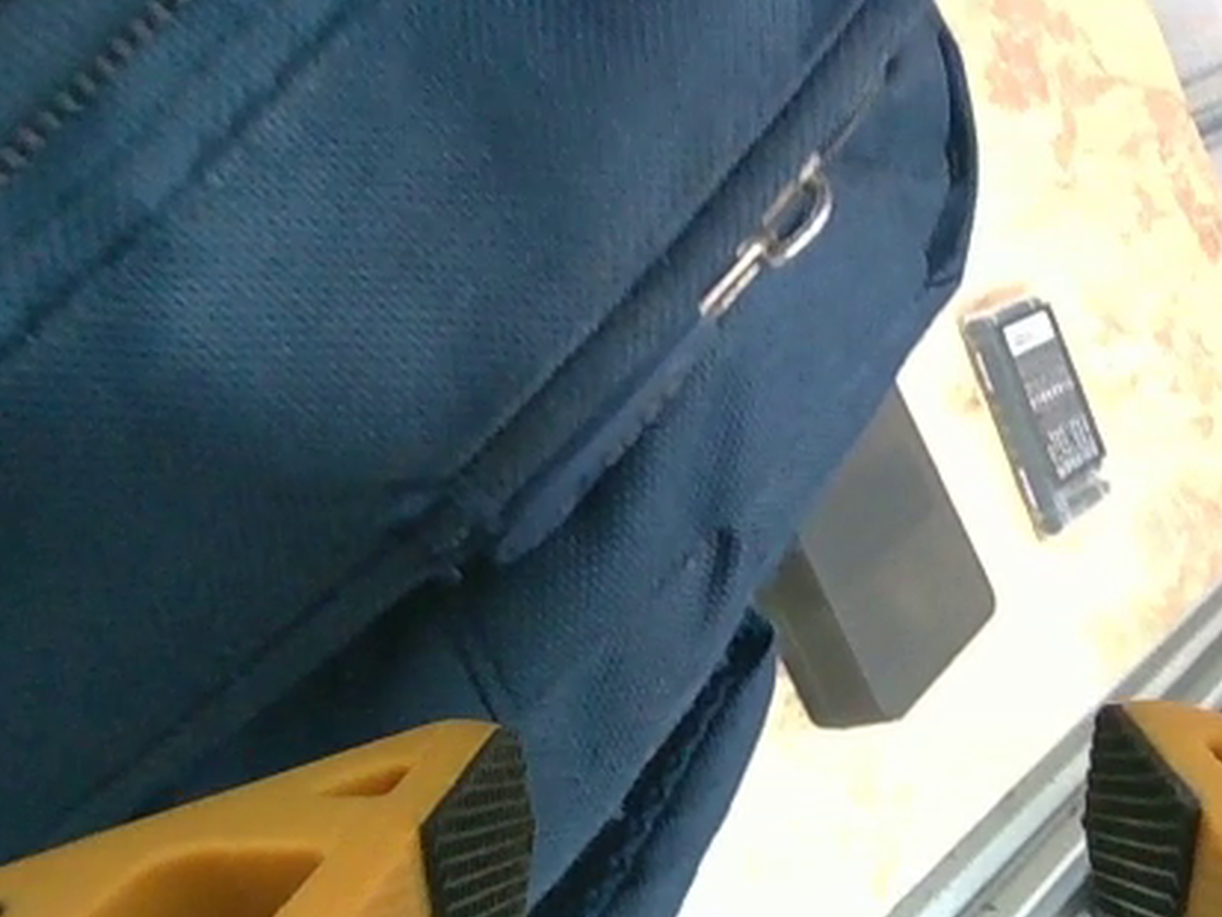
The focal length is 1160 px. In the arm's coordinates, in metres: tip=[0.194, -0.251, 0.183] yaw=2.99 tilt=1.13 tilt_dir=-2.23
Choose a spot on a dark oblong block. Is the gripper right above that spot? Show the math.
Dark oblong block: at (874, 569)
Where the gripper would land: (107, 827)
Gap right in the picture ≈ 0.173 m
Gap up in the picture ≈ 0.074 m
Picture right, in the arm's axes = (cos(yaw), sin(yaw)) = (cos(2.99), sin(2.99)) = (-0.989, 0.151)
Picture up, in the arm's axes = (-sin(yaw), cos(yaw)) = (-0.151, -0.989)
Move = gap right · picture right + gap up · picture up = 0.173 · (-0.989, 0.151) + 0.074 · (-0.151, -0.989) = (-0.182, -0.047) m
Target = tip + move = (0.194, -0.251) + (-0.182, -0.047) = (0.012, -0.298) m
Distance to move = √((-0.182)² + (-0.047)²) = 0.188 m
Lined up (within 0.02 m)? 0.188 ≥ 0.02, so no
